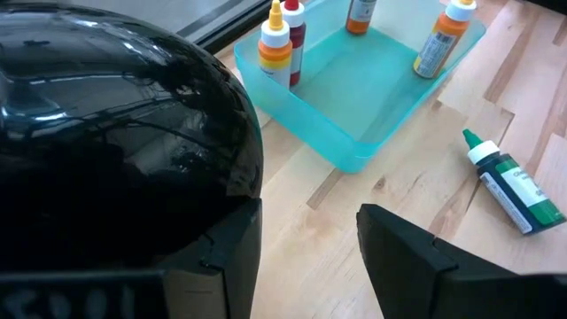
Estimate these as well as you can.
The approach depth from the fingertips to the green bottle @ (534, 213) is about 12.9 cm.
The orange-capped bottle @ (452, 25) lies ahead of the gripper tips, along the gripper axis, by 25.4 cm.
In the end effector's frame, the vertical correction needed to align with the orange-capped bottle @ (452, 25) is 9.1 cm up.
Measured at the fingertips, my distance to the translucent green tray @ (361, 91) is 29.1 cm.
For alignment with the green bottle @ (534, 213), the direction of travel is right.
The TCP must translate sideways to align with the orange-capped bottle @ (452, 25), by 17.5 cm right.
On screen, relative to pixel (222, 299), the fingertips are higher.
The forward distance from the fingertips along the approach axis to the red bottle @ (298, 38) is 23.6 cm.
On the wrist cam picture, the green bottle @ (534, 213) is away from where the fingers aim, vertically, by 7.5 cm down.
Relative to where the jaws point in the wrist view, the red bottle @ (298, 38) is 7.5 cm up.
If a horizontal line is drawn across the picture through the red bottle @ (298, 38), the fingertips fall below it.
